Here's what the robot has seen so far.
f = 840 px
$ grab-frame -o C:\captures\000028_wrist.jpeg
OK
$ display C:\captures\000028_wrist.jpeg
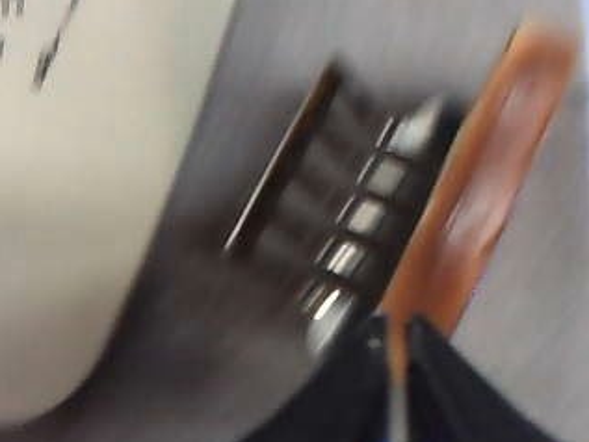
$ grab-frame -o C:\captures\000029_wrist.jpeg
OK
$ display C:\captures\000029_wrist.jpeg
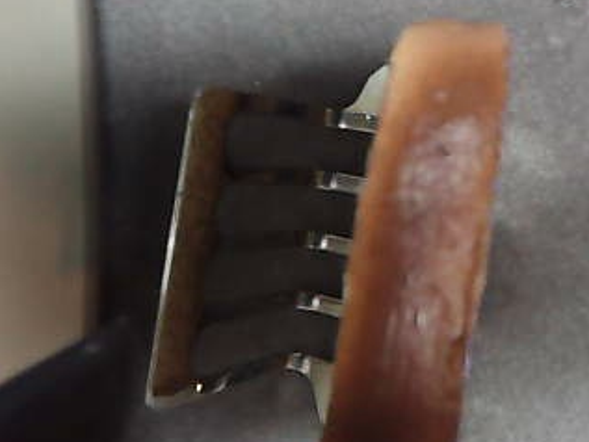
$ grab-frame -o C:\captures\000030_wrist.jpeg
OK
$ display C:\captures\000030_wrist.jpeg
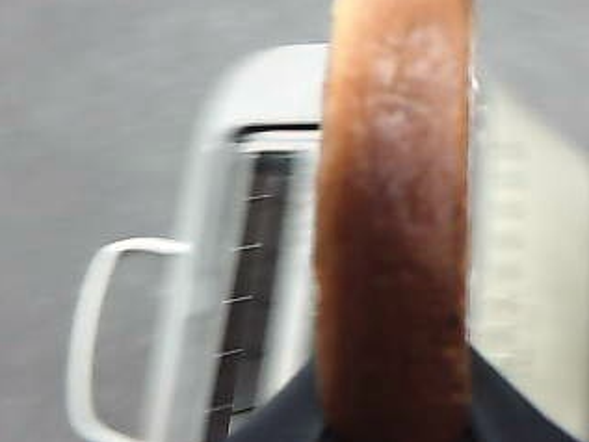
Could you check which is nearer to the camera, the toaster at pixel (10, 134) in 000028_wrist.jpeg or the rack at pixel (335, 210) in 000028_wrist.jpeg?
The toaster.
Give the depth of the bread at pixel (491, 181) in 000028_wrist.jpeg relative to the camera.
Approximately 7.2 inches.
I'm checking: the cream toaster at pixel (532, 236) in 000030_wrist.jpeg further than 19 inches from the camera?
No.
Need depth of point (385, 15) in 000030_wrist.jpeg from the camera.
Approximately 3.6 inches.
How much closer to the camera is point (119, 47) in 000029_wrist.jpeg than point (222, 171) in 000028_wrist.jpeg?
2.9 inches.
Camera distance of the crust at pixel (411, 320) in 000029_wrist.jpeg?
Approximately 4.1 inches.
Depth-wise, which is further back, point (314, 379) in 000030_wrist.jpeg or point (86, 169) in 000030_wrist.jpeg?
Point (86, 169) in 000030_wrist.jpeg.
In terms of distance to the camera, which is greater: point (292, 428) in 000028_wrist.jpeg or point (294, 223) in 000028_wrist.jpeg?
Point (294, 223) in 000028_wrist.jpeg.
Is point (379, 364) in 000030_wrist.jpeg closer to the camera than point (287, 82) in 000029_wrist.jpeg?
Yes.
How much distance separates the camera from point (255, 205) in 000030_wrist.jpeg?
Approximately 16.5 inches.
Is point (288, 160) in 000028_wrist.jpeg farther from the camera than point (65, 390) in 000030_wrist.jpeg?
No.
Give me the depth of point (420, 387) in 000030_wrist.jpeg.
Approximately 3.5 inches.
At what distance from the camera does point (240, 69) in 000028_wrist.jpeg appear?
Approximately 14.6 inches.
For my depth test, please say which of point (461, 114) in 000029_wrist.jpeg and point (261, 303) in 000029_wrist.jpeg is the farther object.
Point (261, 303) in 000029_wrist.jpeg.
